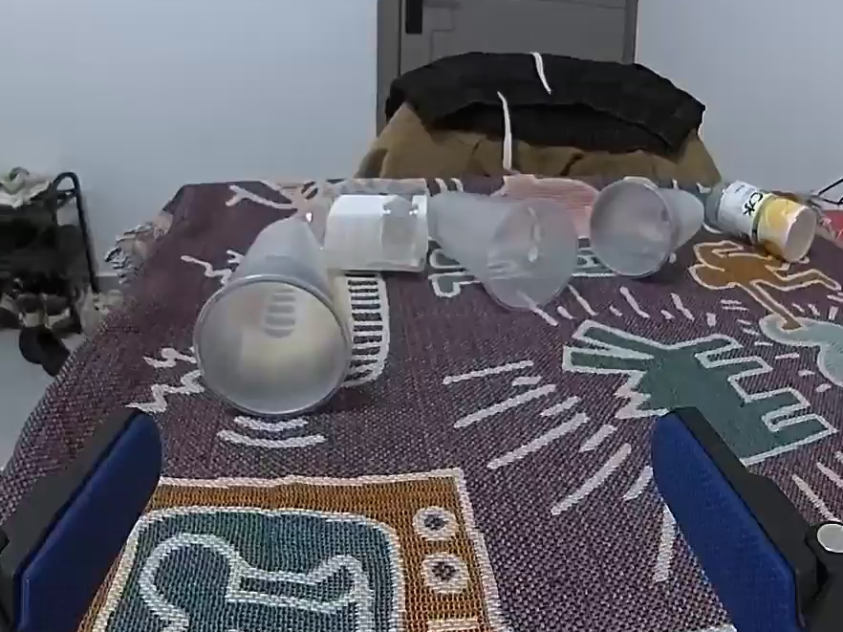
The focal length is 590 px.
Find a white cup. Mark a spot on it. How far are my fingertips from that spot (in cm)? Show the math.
Where the fingertips would meet: at (401, 391), depth ≈ 13.1 cm
White cup: at (377, 231), depth ≈ 48.6 cm
Forward = object depth - fingertip depth = 48.6 - 13.1 = 35.5 cm
Right of the fingertips ≈ -2.1 cm
Down from the fingertips ≈ -4.0 cm
Distance = √(forward² + right² + down²) = √(35.5² + (-2.1)² + (-4.0)²) = 35.8 cm
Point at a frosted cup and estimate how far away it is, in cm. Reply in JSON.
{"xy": [279, 330], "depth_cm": 31.9}
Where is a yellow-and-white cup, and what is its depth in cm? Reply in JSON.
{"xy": [767, 220], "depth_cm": 54.7}
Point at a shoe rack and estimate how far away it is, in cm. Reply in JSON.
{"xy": [7, 249], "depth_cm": 164.8}
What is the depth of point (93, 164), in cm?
179.7
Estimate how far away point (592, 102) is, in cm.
86.2
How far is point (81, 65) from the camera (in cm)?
167.3
